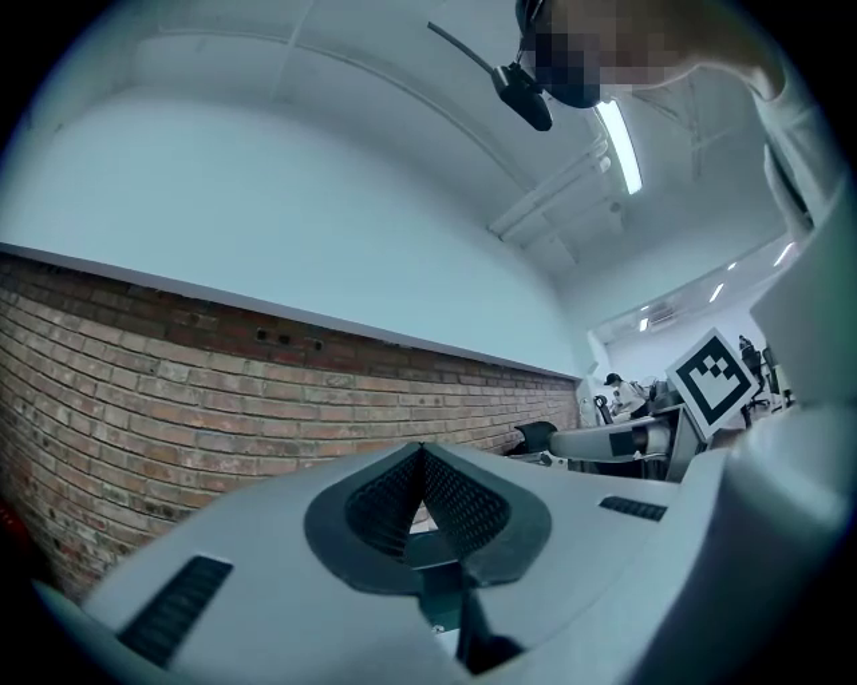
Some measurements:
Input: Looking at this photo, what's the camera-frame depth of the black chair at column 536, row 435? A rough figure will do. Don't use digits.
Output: one hundred two centimetres
